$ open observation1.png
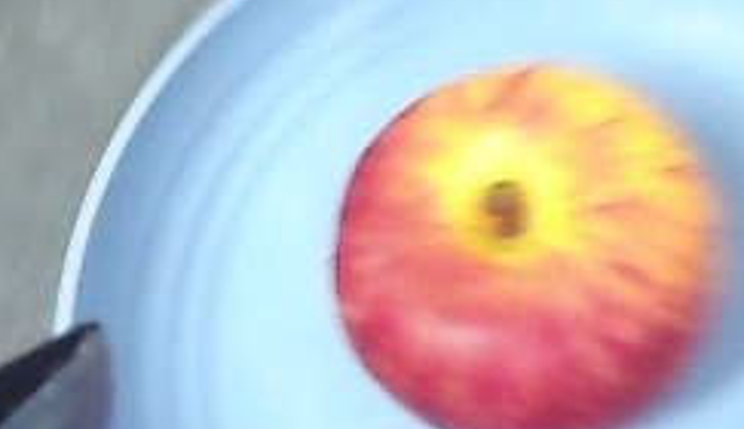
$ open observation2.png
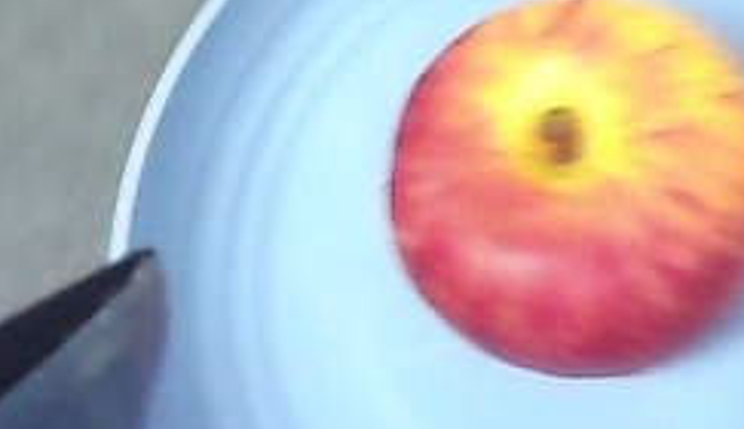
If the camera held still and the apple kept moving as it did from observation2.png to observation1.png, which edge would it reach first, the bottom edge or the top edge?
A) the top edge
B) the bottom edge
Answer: B) the bottom edge
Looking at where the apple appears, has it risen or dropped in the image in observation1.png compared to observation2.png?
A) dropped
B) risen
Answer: A) dropped
